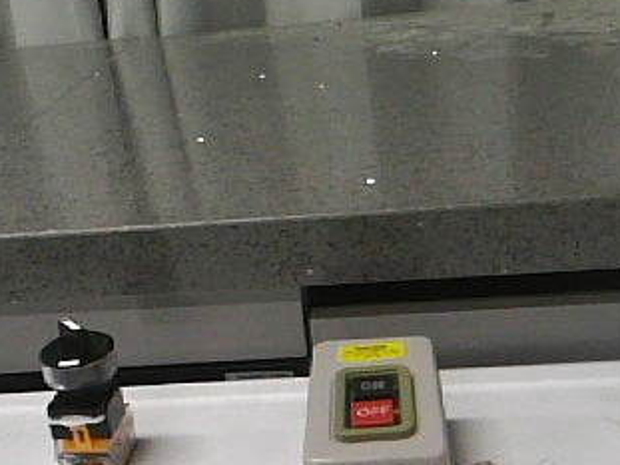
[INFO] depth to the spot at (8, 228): 52.0 cm.
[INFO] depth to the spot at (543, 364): 52.7 cm.
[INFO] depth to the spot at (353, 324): 52.9 cm.
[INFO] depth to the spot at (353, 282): 50.7 cm.
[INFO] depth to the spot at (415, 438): 38.2 cm.
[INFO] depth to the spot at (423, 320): 52.4 cm.
